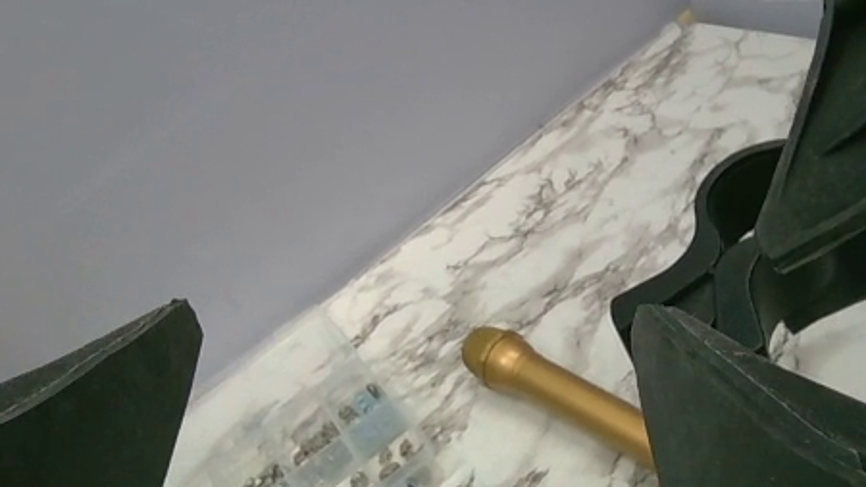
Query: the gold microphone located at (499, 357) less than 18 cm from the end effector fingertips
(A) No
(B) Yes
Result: (A) No
